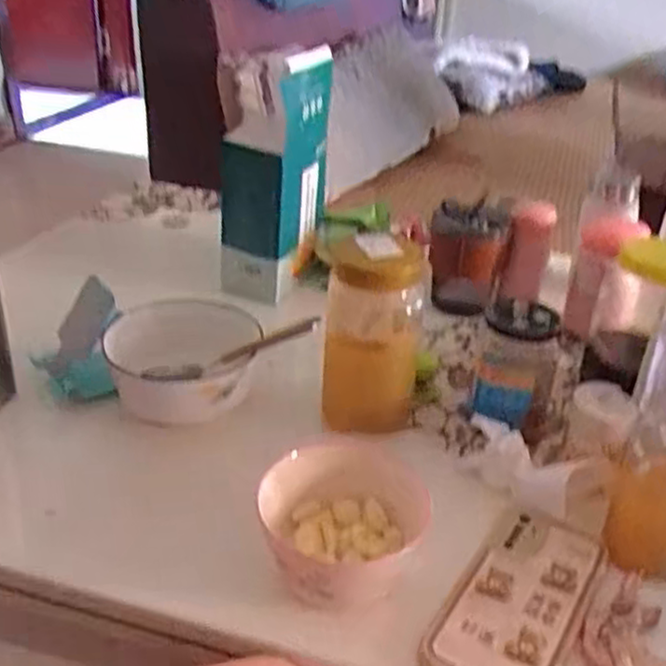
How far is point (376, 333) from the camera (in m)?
0.591
